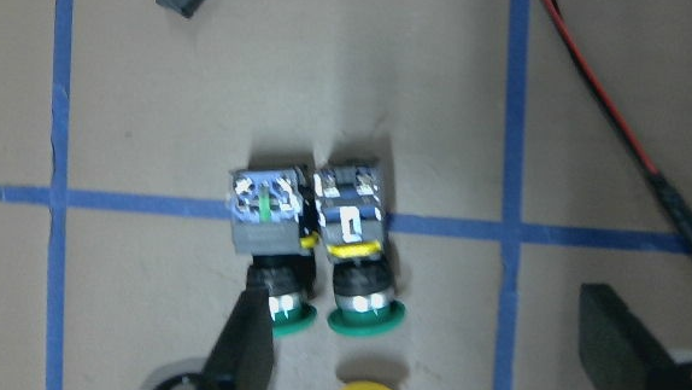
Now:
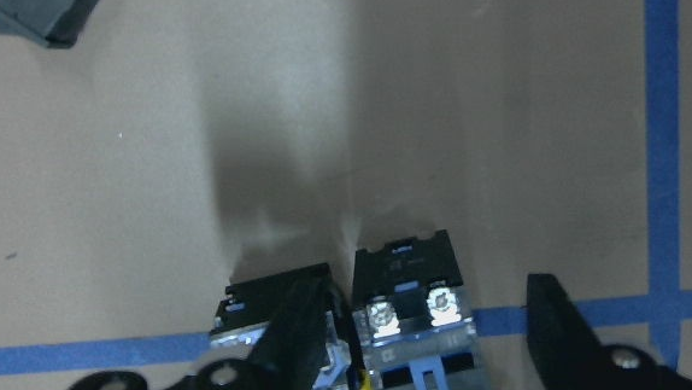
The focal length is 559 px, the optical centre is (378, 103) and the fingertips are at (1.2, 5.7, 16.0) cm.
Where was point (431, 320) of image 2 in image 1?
[357, 188]
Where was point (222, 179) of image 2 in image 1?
[256, 107]
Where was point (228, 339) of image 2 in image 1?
[239, 177]
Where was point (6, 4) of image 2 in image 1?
out of view
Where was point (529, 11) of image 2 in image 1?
[441, 36]
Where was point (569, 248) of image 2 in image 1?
[454, 182]
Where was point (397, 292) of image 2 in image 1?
[341, 171]
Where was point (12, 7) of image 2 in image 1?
out of view
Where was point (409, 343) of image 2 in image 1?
[343, 200]
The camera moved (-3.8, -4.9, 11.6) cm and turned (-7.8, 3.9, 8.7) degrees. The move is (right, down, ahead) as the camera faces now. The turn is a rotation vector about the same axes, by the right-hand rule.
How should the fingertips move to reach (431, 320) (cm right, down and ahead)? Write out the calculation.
Match in image 1: (357, 188)
Lens distortion: small
With the camera's turn undone = (357, 188) rotated by (7.8, -3.9, -8.7) degrees = (327, 117)
Disparity in y = 117 − 320 = -203 px
Pixels from centre = 117 − 103 = 14 px
Depth = (focal length × move down − pixels from centre × move ahead) / disparity = (559 × (-4.9) − 14 × 11.6) / (-203) = (-2739.1 − 162.4) / (-203) = -2901.5 / (-203) = 14.3 cm
Right of the camera = (x − centre x) × depth / focal length = (431 − 378) × 14.3 / 559 = 1.4 cm
Down from the camera = (y − centre y) × depth / focal length = (320 − 103) × 14.3 / 559 = 5.6 cm
Offset = (right, down, depth) − fingertips = (1.4, 5.6, 14.3) − (1.2, 5.7, 16.0) = (0.2, -0.1, -1.7) cm
Would the fingertips close on that exact spot? yes
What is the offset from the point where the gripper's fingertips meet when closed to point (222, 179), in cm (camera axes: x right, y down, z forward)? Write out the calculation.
Match in image 1: (256, 107)
Lens distortion: small
With the camera's turn undone = (256, 107) rotated by (7.8, -3.9, -8.7) degrees = (211, 52)
Disparity in y = 52 − 179 = -127 px
Pixels from centre = 52 − 103 = -51 px
Depth = (focal length × move down − pixels from centre × move ahead) / disparity = (559 × (-4.9) − (-51) × 11.6) / (-127) = (-2739.1 − (-591.6)) / (-127) = -2147.5 / (-127) = 16.9 cm
Right of the camera = (x − centre x) × depth / focal length = (222 − 378) × 16.9 / 559 = -4.7 cm
Down from the camera = (y − centre y) × depth / focal length = (179 − 103) × 16.9 / 559 = 2.3 cm
Offset = (right, down, depth) − fingertips = (-4.7, 2.3, 16.9) − (1.2, 5.7, 16.0) = (-5.9, -3.4, 0.9) cm
Would the fingertips close on that exact spot? no
